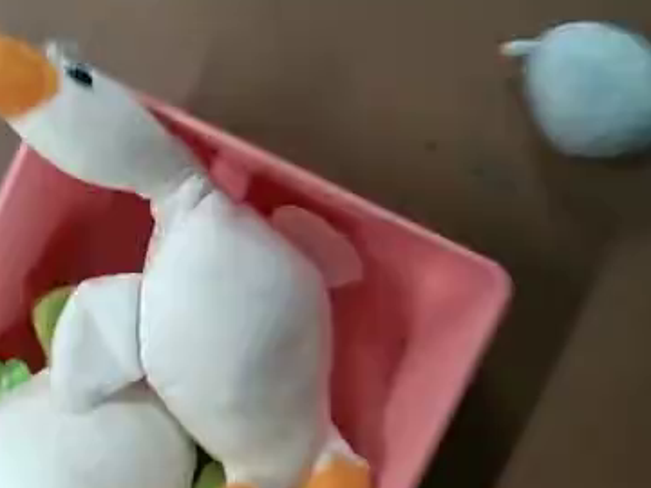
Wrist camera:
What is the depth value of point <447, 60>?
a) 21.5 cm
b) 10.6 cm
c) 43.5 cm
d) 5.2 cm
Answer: c
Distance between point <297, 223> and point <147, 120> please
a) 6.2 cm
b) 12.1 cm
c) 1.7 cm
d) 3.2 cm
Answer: b
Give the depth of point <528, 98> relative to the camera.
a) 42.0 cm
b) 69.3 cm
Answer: a
